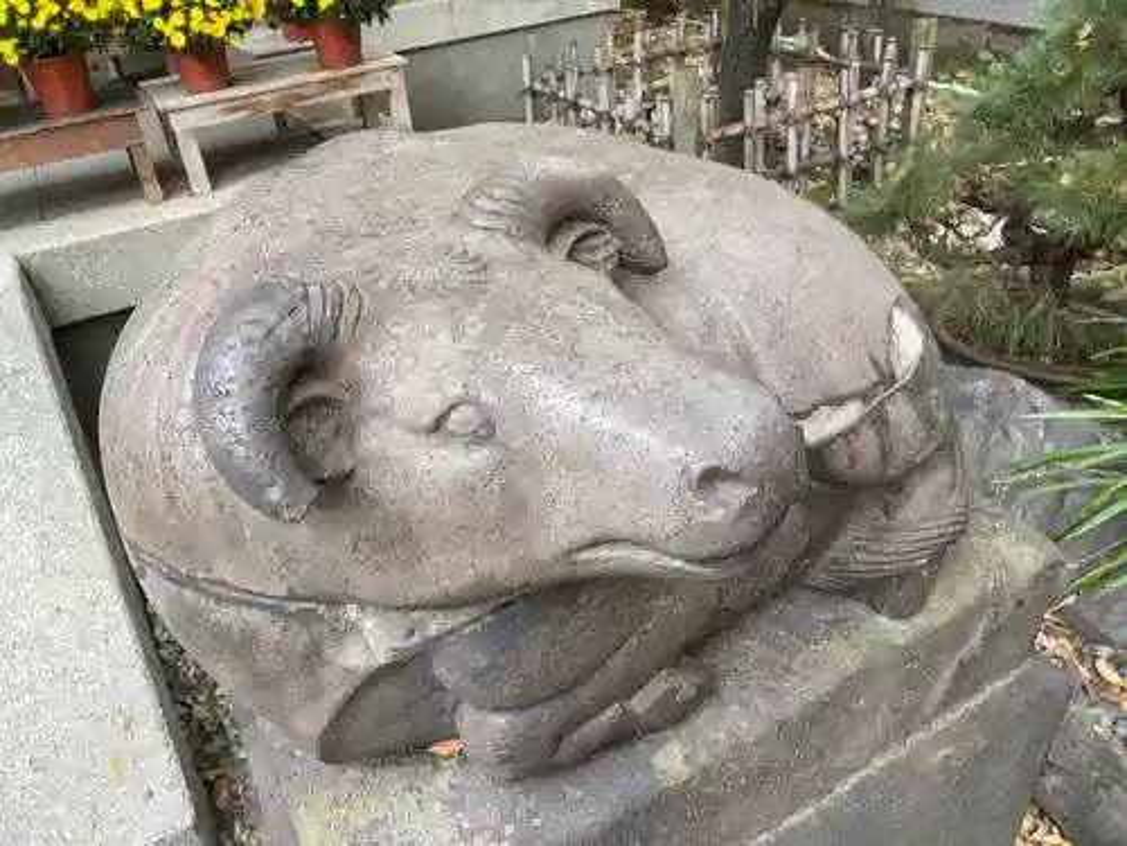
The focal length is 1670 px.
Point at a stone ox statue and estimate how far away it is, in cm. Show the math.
Location: (515, 436)
Opposite edges: (109, 477), (941, 395)
Size in pixels = √((941 − 109)² + (477 − 395)²) = 836 px
True size ≈ 94.4 cm
Distance from the camera = focal length × true size ÷ size in pixels = 1670 × 94.4 ÷ 836 = 188.6 cm
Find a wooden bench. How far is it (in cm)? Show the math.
Location: (271, 100)
Opposite edges: (161, 120), (402, 75)
Size in pixels = √((402 − 161)² + (120 − 75)²) = 245 px
True size ≈ 53.6 cm
Distance from the camera = focal length × true size ÷ size in pixels = 1670 × 53.6 ÷ 245 = 365.4 cm
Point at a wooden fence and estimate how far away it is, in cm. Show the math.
Location: (776, 118)
Opposite edges: (528, 82), (920, 113)
Size in pixels = √((920 − 528)² + (113 − 82)²) = 393 px
True size ≈ 108.9 cm
Distance from the camera = focal length × true size ÷ size in pixels = 1670 × 108.9 ÷ 393 = 462.8 cm
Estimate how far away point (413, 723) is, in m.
2.03
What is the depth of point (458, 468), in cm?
176.7
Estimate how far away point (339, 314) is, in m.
1.75
